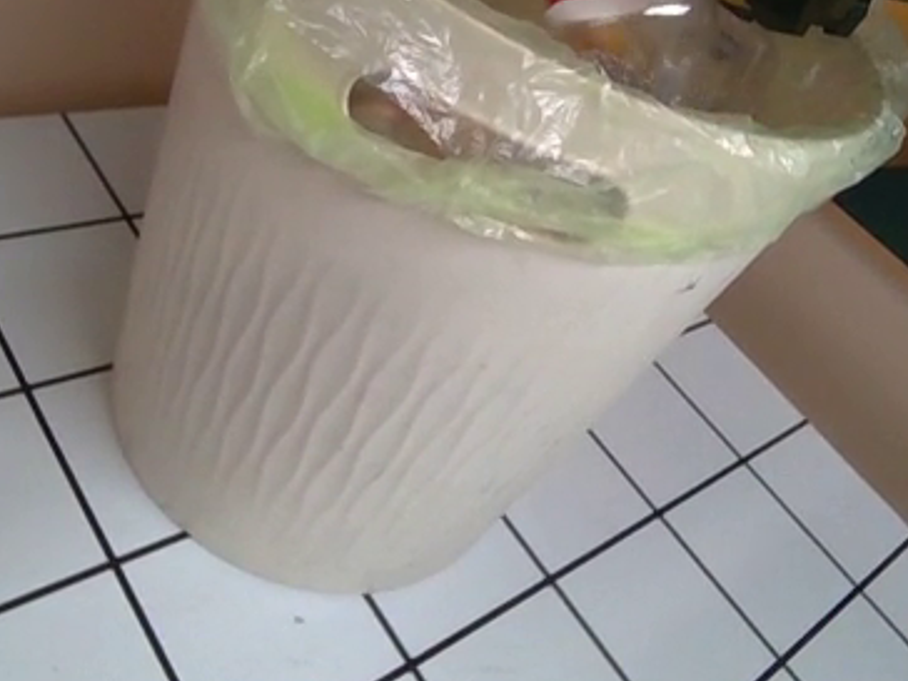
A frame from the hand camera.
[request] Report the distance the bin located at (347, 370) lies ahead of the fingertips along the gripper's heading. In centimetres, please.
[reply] 20.3
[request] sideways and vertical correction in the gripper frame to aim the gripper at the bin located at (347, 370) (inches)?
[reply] 1.0 to the left; 4.6 down
